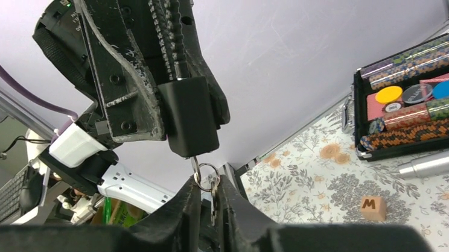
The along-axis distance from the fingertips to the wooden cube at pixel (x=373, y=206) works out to 11.4 cm.
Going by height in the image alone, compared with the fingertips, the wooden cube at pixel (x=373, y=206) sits lower.
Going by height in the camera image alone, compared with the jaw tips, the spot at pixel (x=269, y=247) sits lower.
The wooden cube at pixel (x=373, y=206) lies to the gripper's right.
